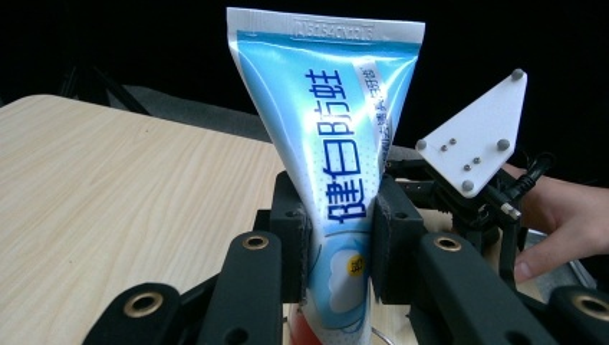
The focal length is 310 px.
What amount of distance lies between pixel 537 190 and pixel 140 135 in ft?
1.317

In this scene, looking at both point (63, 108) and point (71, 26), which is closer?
point (63, 108)

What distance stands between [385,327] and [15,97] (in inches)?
60.74

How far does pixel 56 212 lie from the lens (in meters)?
0.264

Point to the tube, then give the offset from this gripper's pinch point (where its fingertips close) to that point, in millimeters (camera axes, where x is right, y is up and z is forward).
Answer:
(341,164), offset (1, 10, -25)

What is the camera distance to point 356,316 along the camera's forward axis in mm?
90

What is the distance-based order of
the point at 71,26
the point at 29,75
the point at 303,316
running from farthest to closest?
1. the point at 29,75
2. the point at 71,26
3. the point at 303,316

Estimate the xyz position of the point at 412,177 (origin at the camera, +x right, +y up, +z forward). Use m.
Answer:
(0.100, -0.004, 0.289)

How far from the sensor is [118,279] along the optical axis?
8.98 inches

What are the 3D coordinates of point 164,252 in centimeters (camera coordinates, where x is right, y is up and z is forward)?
(-11.4, -6.4, 25.1)

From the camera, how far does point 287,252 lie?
8.0 cm

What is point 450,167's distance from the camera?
0.660ft

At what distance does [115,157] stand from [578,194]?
42.5cm

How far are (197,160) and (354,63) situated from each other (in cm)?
28.4

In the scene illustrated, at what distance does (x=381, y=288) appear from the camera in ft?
0.266

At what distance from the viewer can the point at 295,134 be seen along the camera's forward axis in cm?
8.8

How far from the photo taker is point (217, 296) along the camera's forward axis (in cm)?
5.5

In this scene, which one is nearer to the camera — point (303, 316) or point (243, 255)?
point (243, 255)
